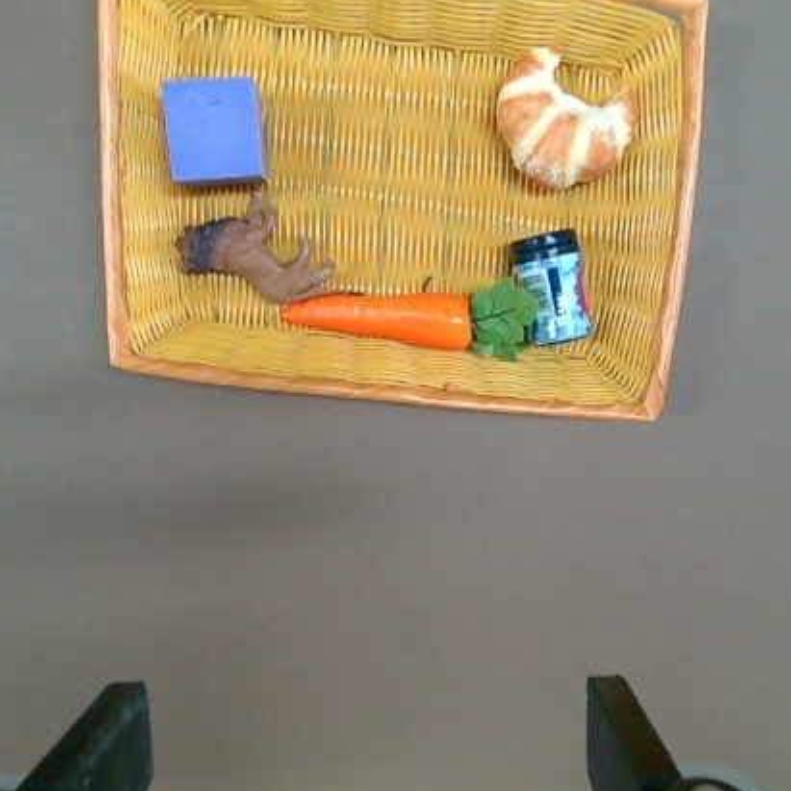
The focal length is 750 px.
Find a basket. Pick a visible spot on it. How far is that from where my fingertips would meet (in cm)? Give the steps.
Where the fingertips would meet: pixel (370, 689), depth ≈ 16.4 cm
Basket: pixel (380, 58), depth ≈ 54.0 cm
Forward = object depth − fingertip depth = 54.0 − 16.4 = 37.6 cm
Right of the fingertips ≈ -1.8 cm
Down from the fingertips ≈ -32.2 cm
Total distance = √(forward² + right² + down²) = √(37.6² + (-1.8)² + (-32.2)²) = 49.5 cm
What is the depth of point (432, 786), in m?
0.651
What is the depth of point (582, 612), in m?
0.627
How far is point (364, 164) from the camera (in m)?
0.554
